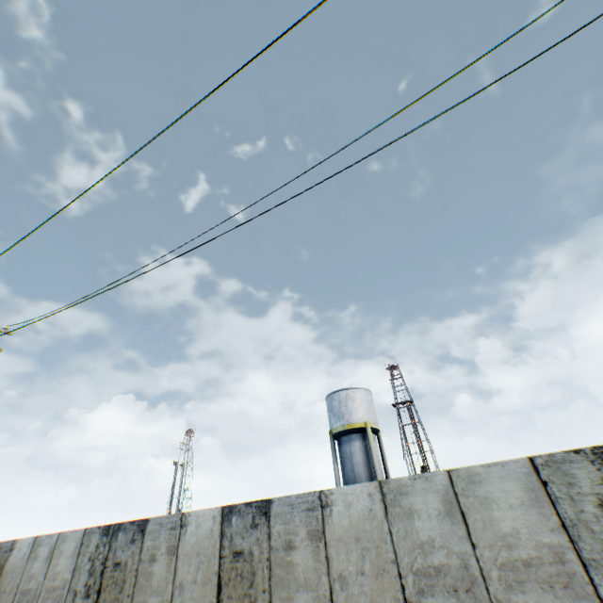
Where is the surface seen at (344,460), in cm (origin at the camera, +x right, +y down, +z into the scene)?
(330, 1223, 2322)

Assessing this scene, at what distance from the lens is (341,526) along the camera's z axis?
545 centimetres

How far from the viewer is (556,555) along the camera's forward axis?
4.05 m

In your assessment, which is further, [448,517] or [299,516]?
[299,516]

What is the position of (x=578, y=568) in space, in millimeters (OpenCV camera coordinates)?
(3593, 3459, 3904)

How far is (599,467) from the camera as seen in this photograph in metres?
4.26

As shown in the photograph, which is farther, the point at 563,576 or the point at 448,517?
the point at 448,517

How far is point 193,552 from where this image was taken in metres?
6.56

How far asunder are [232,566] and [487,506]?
4.95m

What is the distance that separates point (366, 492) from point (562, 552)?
9.05 ft

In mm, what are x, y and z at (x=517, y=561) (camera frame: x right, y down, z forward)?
(3009, 3612, 4195)

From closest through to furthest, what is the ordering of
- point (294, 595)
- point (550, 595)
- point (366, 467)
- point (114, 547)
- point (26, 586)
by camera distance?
1. point (550, 595)
2. point (294, 595)
3. point (114, 547)
4. point (26, 586)
5. point (366, 467)

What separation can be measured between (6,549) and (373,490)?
12425 millimetres

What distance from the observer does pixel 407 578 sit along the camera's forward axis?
4.66m

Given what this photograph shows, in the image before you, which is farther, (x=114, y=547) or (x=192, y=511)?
(x=114, y=547)

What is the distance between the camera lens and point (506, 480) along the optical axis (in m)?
4.67

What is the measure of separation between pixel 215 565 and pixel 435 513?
4.61m

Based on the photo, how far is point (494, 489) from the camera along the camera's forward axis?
4691 millimetres

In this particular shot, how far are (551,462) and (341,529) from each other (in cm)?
359

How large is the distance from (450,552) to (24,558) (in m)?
12.1

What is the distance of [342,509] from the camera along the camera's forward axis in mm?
5574

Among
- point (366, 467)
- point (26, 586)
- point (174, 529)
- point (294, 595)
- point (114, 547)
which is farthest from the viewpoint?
point (366, 467)

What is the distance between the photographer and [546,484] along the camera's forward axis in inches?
175
